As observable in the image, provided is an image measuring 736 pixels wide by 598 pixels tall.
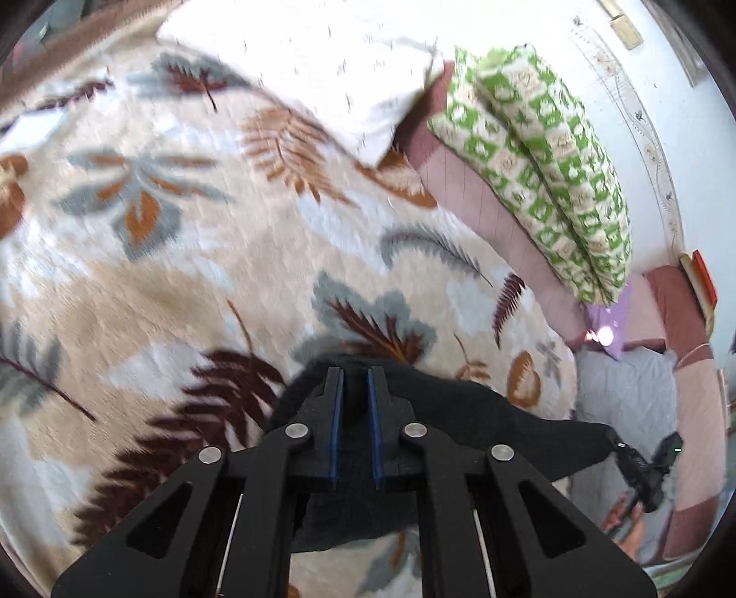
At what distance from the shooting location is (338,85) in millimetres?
264

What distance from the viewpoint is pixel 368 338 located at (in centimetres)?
25.3

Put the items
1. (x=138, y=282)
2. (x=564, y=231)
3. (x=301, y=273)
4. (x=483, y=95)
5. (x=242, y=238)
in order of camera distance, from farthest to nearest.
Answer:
(x=564, y=231) → (x=483, y=95) → (x=301, y=273) → (x=242, y=238) → (x=138, y=282)

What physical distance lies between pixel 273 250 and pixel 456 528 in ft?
0.724

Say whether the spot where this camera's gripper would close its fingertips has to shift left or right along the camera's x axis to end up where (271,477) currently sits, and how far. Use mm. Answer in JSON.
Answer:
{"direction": "left", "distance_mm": 20}

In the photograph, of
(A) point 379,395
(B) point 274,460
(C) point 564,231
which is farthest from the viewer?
(C) point 564,231

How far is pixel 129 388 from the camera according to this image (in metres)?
0.122

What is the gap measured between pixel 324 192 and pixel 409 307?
0.505 feet

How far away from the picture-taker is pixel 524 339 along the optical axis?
46.0 cm

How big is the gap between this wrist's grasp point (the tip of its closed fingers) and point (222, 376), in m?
0.091

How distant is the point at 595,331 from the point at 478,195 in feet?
1.598

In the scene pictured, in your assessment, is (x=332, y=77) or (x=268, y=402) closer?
(x=268, y=402)

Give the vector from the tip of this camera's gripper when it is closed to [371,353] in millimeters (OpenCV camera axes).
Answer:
(16, 11, 119)

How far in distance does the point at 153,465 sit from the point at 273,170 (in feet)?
0.894

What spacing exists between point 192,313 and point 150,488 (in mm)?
117

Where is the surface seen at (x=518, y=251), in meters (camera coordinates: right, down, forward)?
(0.324, -0.099, 0.486)

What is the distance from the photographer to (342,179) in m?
0.318

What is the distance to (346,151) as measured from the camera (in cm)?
33.7

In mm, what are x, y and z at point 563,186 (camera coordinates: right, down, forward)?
(291, -161, 289)

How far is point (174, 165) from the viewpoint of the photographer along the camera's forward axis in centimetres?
19.1

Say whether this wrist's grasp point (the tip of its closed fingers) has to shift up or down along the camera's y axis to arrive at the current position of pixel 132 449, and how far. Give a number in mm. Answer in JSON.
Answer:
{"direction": "down", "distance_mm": 50}

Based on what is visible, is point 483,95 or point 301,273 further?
point 483,95

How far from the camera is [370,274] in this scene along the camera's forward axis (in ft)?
0.933

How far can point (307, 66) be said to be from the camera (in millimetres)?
243

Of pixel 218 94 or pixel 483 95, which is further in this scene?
pixel 483 95

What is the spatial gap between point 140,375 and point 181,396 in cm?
3.0

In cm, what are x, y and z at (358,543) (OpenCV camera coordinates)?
(0.3, 19.0, 16.3)
